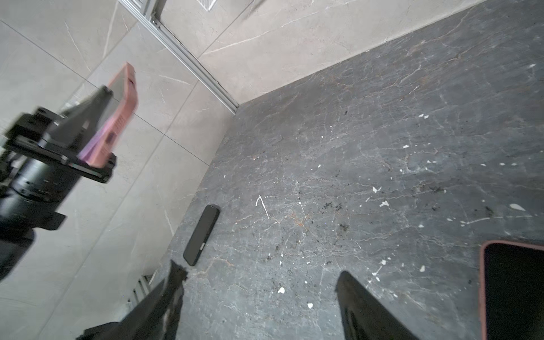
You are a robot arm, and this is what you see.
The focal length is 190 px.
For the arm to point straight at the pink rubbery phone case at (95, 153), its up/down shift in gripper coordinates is 2.5 centimetres up.
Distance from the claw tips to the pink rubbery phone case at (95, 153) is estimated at 17.0 centimetres.
